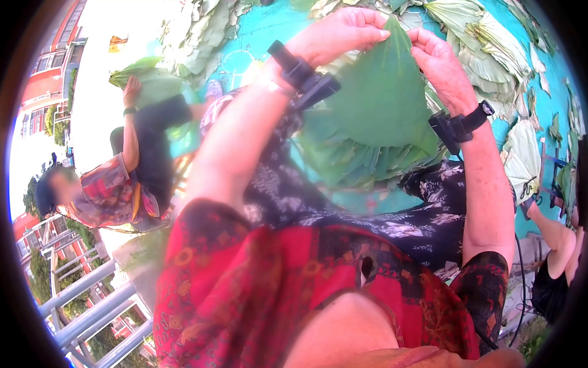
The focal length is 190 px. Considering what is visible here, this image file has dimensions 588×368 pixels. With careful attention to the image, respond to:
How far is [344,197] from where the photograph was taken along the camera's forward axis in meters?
0.722

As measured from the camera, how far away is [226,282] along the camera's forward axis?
128 millimetres

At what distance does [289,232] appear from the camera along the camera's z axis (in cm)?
25.8

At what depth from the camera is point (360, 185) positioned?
26.23 inches

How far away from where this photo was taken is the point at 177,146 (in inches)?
39.51

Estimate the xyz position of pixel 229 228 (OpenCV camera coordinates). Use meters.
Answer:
(-0.073, 0.050, 0.204)

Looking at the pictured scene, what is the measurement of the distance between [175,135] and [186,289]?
1.094 metres

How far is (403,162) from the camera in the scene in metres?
0.562

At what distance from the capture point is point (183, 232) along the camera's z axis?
0.606 feet

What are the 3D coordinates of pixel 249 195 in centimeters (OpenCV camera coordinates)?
(-8.4, 2.2, 35.7)

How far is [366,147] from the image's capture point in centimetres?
59.4

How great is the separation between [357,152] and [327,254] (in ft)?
1.575

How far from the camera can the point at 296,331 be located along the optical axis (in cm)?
13.1

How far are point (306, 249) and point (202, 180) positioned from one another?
0.166 meters

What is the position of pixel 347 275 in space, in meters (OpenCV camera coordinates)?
(0.061, 0.105, 0.195)
